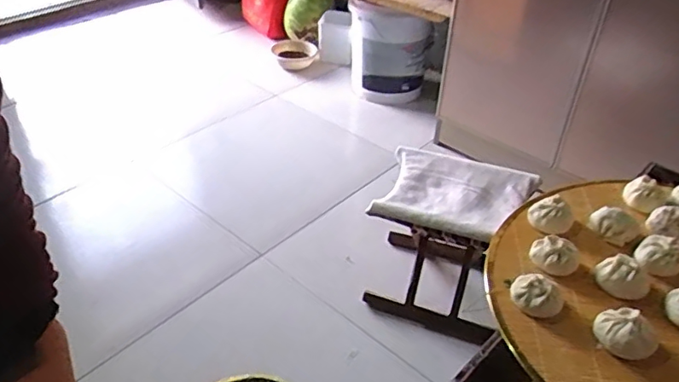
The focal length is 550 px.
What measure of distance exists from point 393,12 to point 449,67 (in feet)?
1.043

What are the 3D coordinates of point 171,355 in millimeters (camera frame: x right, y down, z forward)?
(-407, 399, 1334)

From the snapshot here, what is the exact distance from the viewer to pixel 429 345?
4.075ft

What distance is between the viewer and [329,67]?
2.455m

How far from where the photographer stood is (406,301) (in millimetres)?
1331

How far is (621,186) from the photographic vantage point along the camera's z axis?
0.951 metres

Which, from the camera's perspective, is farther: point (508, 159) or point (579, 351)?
point (508, 159)

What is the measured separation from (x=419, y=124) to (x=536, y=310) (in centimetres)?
133.5

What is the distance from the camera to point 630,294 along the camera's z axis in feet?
2.429

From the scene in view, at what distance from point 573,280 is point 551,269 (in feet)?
0.106

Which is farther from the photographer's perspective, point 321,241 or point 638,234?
point 321,241

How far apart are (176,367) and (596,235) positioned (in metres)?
0.977

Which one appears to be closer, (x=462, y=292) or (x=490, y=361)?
(x=490, y=361)

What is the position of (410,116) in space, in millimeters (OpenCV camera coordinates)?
(263, -276, 2039)

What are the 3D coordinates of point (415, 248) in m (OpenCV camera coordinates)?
(0.206, 0.155, 1.489)

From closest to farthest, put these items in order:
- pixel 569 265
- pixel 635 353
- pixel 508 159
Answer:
pixel 635 353
pixel 569 265
pixel 508 159

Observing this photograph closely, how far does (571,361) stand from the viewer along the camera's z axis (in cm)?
65.9

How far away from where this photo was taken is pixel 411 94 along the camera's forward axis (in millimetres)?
2160

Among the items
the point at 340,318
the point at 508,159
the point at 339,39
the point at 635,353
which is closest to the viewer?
the point at 635,353

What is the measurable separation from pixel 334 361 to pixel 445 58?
134.5cm

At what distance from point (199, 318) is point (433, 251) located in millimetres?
639

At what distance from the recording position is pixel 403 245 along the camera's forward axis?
150.0cm

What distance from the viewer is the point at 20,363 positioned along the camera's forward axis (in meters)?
0.269
